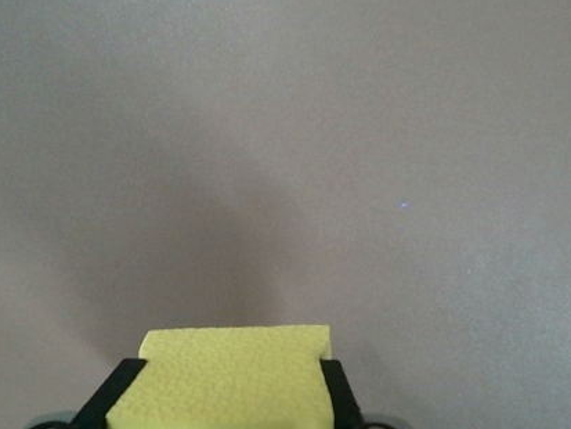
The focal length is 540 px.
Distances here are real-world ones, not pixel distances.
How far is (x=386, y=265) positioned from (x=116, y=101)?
13.2 centimetres

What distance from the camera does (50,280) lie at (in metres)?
0.23

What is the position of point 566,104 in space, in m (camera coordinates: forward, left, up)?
(0.215, -0.111, 0.044)

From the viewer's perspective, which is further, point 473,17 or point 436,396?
point 436,396

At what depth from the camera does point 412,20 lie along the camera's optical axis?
0.21 m

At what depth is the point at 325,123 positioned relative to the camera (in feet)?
0.72

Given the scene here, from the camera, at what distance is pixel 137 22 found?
0.22m

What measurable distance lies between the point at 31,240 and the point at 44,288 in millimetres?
22

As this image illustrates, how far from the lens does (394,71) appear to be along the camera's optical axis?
8.50 inches

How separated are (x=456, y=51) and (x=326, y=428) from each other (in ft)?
0.51

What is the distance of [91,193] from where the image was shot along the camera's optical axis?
0.744 ft

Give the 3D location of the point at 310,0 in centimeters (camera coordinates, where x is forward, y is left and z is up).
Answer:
(21.4, -1.0, 8.6)

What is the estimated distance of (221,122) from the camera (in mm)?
221

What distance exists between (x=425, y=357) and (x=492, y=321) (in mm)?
32

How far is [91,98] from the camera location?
222 mm

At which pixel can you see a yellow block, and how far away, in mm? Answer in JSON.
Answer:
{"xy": [224, 406], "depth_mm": 132}
